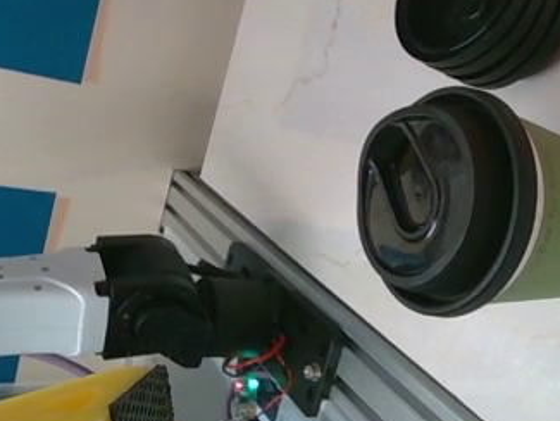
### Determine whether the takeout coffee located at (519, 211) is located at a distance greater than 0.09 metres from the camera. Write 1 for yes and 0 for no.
1

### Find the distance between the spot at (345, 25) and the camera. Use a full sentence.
From where the picture was taken, the spot at (345, 25) is about 0.538 metres away.

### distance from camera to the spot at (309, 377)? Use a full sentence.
The spot at (309, 377) appears at a camera distance of 0.501 metres.

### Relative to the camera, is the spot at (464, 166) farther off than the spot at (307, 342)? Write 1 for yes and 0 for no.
0

